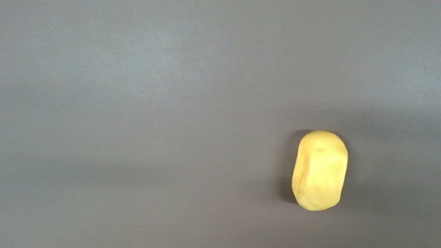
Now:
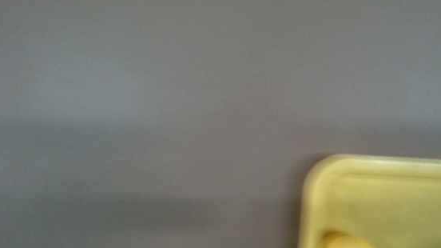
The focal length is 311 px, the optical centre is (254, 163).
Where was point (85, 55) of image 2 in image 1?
[336, 30]
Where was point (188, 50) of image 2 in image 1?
[430, 32]
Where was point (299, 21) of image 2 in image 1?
out of view
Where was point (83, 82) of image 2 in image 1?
[330, 55]
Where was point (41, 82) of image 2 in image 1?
[291, 52]
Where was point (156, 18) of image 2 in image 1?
[407, 0]
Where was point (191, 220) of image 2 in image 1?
[404, 182]
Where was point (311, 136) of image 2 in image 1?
out of view
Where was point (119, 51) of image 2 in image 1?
[368, 29]
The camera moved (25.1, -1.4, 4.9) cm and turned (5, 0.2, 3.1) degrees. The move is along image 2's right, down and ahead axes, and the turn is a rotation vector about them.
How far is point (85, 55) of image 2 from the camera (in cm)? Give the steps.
In image 1: (336, 30)
Lens distortion: small
Corrected for the turn = (336, 30) rotated by (-5, -0.2, -3.1) degrees = (326, 57)
Disparity in x = 326 - 85 = 241 px
Pixels from centre = 326 - 254 = 72 px
Depth = (focal length · move right - pixels from centre · move ahead) / disparity = (311 · 25.1 - 72 · 4.9) / 241 = (7806.1 - 352.8) / 241 = 7453.3 / 241 = 30.9 cm
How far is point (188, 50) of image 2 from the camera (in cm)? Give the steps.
In image 1: (430, 32)
Lens distortion: small
Corrected for the turn = (430, 32) rotated by (-5, -0.2, -3.1) degrees = (416, 54)
Disparity in x = 416 - 188 = 228 px
Pixels from centre = 416 - 254 = 162 px
Depth = (focal length · move right - pixels from centre · move ahead) / disparity = (311 · 25.1 - 162 · 4.9) / 228 = (7806.1 - 793.8) / 228 = 7012.3 / 228 = 30.8 cm
